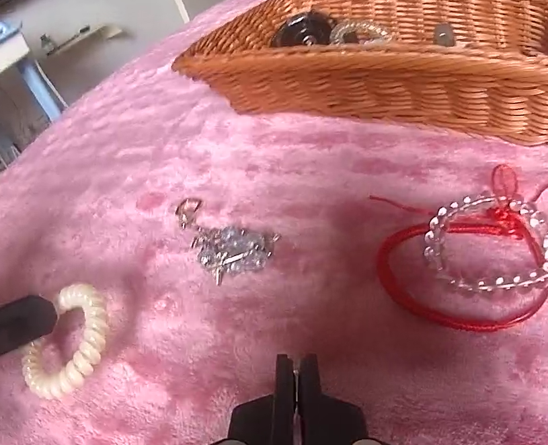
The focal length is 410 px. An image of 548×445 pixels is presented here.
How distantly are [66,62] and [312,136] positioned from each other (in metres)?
1.800

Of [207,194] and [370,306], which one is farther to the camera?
[207,194]

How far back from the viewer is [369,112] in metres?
0.251

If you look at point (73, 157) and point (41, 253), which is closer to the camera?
point (41, 253)

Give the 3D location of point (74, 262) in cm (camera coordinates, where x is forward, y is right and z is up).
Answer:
(23.4, -12.3, -2.2)

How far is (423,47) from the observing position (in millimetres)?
180

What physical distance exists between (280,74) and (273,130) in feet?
0.143

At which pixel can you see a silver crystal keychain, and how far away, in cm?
[229,247], 20.0 cm

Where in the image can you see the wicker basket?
[403,81]

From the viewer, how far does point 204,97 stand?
14.49 inches

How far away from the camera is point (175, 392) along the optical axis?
14.7 centimetres

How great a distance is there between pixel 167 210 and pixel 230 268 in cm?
7.5

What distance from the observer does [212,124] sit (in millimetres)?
317

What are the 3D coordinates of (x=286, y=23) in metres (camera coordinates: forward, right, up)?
(0.299, 0.008, 0.157)

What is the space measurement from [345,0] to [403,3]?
5.7 centimetres

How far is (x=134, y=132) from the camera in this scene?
1.183ft

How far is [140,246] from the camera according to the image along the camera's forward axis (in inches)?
8.85

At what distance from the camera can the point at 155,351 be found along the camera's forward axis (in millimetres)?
165

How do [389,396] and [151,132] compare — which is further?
[151,132]
